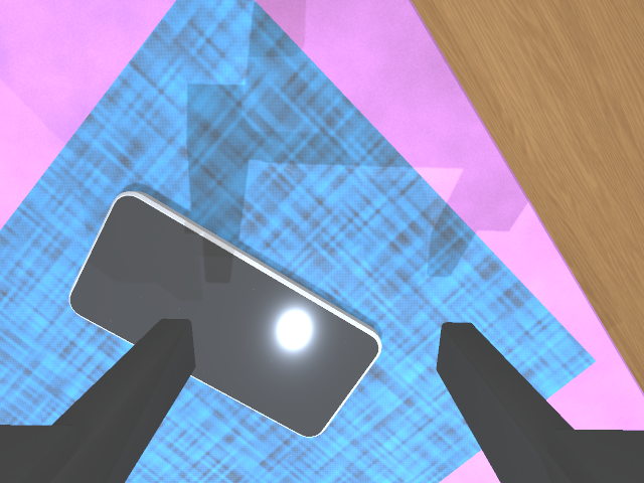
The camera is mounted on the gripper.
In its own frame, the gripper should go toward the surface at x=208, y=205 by 0.06 meters to the left and 0.05 meters up.
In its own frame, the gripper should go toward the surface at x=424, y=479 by 0.07 meters to the right and 0.12 meters down.
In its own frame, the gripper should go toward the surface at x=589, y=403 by 0.16 meters to the right and 0.07 meters down.
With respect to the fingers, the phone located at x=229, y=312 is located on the left.
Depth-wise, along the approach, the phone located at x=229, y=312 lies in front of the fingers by 0.04 meters.
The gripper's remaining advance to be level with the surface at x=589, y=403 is 0.04 meters.
